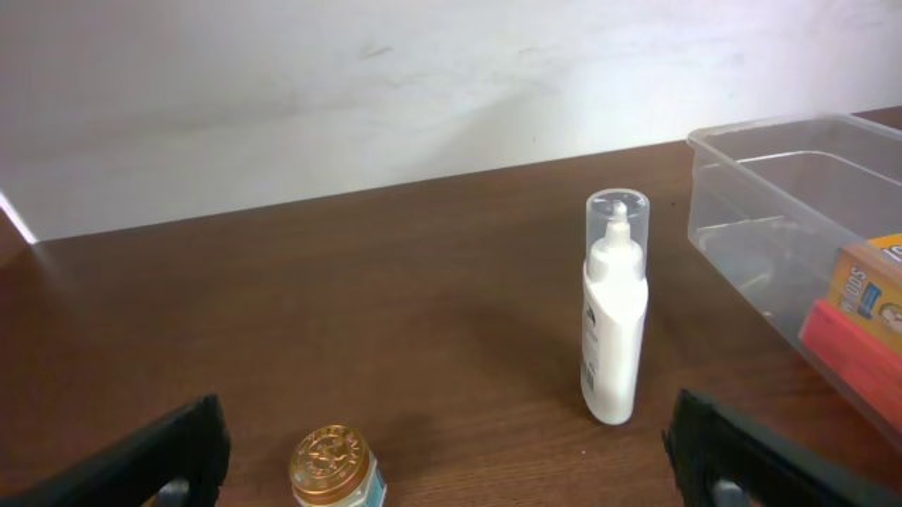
Imagine wiping the image blank with a sideways stroke beginning at the left border. Does the container at x=797, y=176 vanish ahead of the centre point?
[A] yes [B] no
Answer: [B]
Tapping the bottle at x=615, y=286 on its left side as the camera sees it: will that move the bottle at x=615, y=286 away from the jar?
[A] yes [B] no
Answer: [A]
Were the wrist camera rolled upside down about its lens axis, would the jar show up to the right or left of the bottle at x=615, y=286?
[A] right [B] left
Answer: [A]
If pixels are streamed from the bottom row upward, does the jar arrive before the bottle at x=615, y=286?
[A] yes [B] no
Answer: [A]
If you convert top-origin pixel y to y-up coordinates using y' = height - y, which has the larger y', the jar or the bottle at x=615, y=286?
[A] the jar [B] the bottle
Answer: [B]
